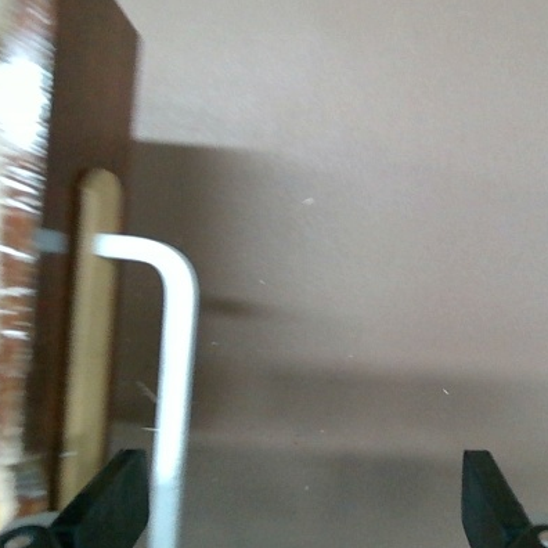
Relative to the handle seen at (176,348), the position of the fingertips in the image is lower.
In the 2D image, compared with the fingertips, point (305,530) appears lower.
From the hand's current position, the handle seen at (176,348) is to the left.
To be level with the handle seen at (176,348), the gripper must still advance 1.6 centimeters.
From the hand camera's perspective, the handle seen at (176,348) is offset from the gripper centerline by 3.5 centimeters up.
